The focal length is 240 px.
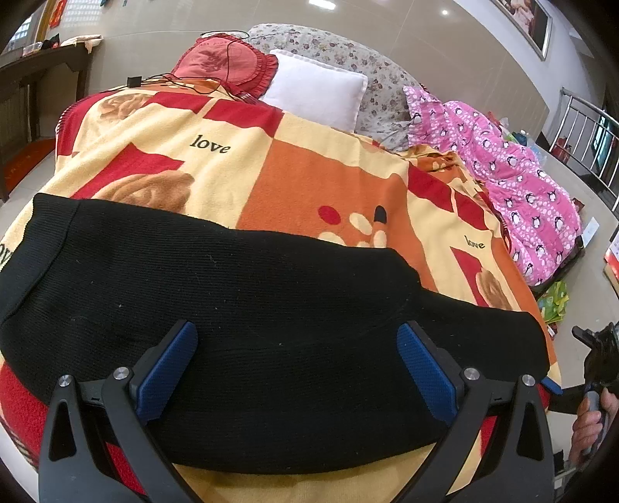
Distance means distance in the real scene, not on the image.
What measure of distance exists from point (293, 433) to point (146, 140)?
322 mm

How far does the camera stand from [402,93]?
826 mm

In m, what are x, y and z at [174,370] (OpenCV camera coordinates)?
(-0.049, 0.047, 0.078)

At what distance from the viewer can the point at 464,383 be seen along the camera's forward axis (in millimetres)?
55

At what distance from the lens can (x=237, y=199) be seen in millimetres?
221

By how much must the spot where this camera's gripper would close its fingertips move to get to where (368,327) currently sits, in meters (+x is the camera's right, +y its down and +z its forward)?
(0.044, 0.010, 0.004)

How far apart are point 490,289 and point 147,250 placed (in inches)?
16.55

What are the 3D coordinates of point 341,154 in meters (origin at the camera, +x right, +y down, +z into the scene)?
(0.066, -0.148, 0.332)

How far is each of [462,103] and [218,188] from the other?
1.56 meters

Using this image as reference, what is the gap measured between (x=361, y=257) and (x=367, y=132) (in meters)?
0.91

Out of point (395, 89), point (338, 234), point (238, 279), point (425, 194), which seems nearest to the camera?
point (238, 279)

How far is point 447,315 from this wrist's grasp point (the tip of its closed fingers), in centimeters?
12.5

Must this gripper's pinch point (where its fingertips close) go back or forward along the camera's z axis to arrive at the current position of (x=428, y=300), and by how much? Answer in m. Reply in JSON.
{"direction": "forward", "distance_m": 0.032}

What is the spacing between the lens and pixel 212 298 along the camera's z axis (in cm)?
11.9

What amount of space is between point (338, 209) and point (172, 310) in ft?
0.68

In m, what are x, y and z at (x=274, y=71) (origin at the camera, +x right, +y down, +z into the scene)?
(-0.081, -0.668, 0.684)

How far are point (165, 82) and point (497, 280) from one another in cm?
106.8

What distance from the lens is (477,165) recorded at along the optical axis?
0.88m

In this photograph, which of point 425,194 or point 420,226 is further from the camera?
point 425,194

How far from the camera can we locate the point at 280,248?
0.15 metres

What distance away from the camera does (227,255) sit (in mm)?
134

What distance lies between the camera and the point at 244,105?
317 millimetres

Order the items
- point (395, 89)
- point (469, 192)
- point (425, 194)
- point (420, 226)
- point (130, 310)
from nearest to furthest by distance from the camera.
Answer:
point (130, 310), point (420, 226), point (425, 194), point (469, 192), point (395, 89)

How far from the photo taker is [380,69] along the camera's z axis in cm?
77.5

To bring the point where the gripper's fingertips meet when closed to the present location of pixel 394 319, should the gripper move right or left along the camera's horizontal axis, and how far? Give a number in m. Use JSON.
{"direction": "right", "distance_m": 0.065}

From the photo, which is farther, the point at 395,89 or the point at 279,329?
the point at 395,89

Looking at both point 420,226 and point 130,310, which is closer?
point 130,310
